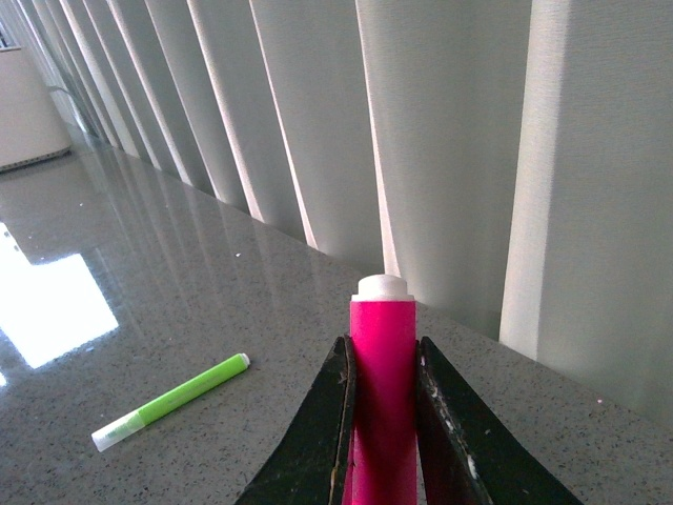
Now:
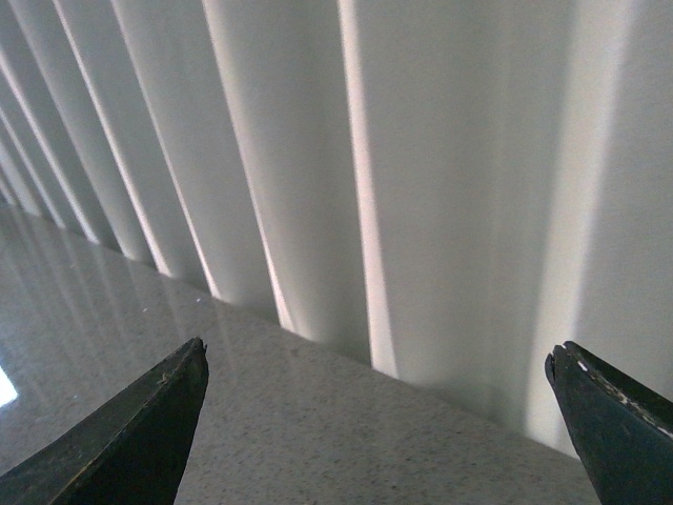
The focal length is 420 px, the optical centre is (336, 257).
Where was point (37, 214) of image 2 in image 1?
[135, 155]
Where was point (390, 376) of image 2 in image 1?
[524, 354]
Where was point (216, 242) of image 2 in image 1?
[318, 184]
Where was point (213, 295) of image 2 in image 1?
[309, 244]
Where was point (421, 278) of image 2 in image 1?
[595, 236]
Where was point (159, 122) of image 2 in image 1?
[266, 39]
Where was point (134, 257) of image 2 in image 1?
[226, 200]
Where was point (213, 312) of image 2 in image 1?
[310, 263]
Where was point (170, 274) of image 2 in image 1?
[263, 219]
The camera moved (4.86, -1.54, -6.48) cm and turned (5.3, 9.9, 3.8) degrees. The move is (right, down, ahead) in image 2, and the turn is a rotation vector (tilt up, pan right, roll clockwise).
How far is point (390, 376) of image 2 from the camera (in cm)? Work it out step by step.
Same point in image 1: (524, 354)
Lens distortion: small
Without the rotation = (524, 354) rotated by (-5.3, -9.9, -3.8) degrees = (453, 379)
Parallax in x = 453 - 390 = 63 px
Pixels from centre = 453 - 336 = 117 px
Depth = (focal length × move right - pixels from centre × move ahead) / parallax = (420 × 4.86 - 117 × (-6.48)) / 63 = (2041.2 - (-758.16)) / 63 = 2799.36 / 63 = 44.4 cm
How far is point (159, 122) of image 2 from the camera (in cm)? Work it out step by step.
Same point in image 1: (266, 39)
Lens distortion: small
Without the rotation = (266, 39) rotated by (-5.3, -9.9, -3.8) degrees = (180, 85)
Parallax in y = 85 - 122 = -37 px
Pixels from centre = 85 - 257 = -172 px
Depth = (focal length × move down - pixels from centre × move ahead) / parallax = (420 × (-1.54) - (-172) × (-6.48)) / (-37) = (-646.8 - 1114.56) / (-37) = -1761.36 / (-37) = 47.6 cm
